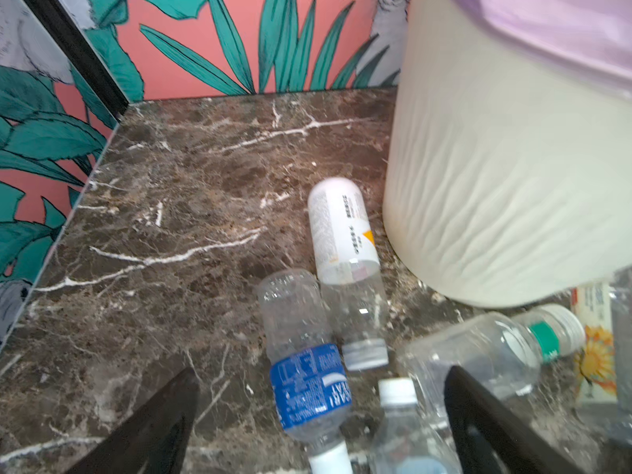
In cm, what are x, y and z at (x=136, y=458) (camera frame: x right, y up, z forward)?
(-4.4, -5.0, 6.7)

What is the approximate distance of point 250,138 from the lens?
0.44 m

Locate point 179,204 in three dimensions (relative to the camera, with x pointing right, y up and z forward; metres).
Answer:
(-0.197, 0.045, 0.387)

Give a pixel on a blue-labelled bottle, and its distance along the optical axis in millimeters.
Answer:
(311, 386), 212 millimeters

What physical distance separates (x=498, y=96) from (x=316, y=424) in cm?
23.0

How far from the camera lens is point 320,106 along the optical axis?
46.9cm

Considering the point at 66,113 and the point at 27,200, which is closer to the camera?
the point at 27,200

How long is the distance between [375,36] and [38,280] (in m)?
0.60

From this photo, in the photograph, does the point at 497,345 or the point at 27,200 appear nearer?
the point at 497,345

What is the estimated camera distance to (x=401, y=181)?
244mm

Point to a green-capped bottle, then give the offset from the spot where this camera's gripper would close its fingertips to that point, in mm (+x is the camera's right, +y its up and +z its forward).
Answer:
(493,352), offset (149, -43, 130)

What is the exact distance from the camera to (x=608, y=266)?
0.592ft

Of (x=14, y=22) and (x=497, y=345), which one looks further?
(x=14, y=22)

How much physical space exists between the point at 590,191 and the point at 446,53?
95 mm

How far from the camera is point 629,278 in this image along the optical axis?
297 millimetres

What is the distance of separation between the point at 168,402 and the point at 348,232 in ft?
0.69

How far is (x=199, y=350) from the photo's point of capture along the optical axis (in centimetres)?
29.2

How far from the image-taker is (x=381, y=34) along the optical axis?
0.45m

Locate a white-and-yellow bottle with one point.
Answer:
(341, 230)

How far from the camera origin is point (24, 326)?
316 mm
